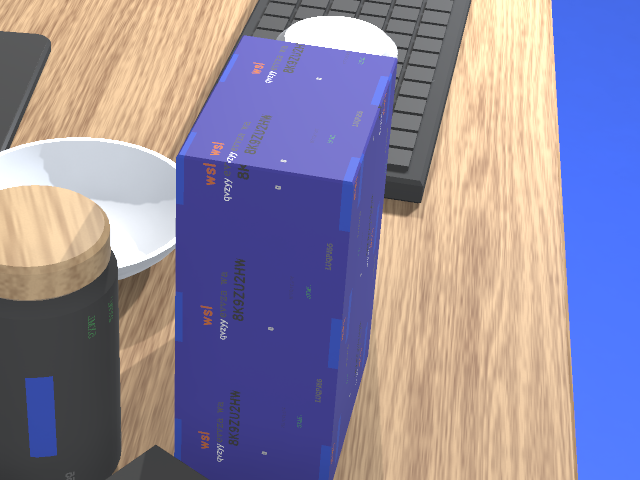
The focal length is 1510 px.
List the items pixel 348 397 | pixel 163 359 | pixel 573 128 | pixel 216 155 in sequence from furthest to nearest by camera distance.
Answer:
pixel 573 128 > pixel 163 359 > pixel 348 397 > pixel 216 155

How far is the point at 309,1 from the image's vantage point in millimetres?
944

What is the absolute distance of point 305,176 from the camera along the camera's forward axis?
1.713ft

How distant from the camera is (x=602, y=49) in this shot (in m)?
2.68

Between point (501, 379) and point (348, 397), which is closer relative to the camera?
point (348, 397)

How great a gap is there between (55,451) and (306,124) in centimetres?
15.7

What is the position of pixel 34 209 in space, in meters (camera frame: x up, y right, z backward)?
(0.011, -0.105, -0.558)

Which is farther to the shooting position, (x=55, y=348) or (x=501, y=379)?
(x=501, y=379)

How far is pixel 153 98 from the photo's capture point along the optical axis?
0.87 m

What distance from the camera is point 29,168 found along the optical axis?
0.77 m

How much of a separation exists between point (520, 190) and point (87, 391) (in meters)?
0.32

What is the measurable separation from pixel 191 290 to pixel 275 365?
0.04 m

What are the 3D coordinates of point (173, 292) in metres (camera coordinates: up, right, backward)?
(-0.025, -0.069, -0.716)

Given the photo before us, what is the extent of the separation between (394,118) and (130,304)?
20.4 cm

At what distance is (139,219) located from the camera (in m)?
0.76

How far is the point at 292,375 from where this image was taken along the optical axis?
572 mm

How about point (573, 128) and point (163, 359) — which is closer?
point (163, 359)

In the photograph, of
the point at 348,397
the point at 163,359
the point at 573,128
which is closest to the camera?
the point at 348,397

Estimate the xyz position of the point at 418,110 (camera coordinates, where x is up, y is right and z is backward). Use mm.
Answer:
(72, 55, -839)

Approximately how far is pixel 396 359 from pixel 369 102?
0.522 feet

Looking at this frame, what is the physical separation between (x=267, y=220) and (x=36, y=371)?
102 mm

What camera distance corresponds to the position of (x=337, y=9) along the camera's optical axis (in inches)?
36.90

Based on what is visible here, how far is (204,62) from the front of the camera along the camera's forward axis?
0.91m
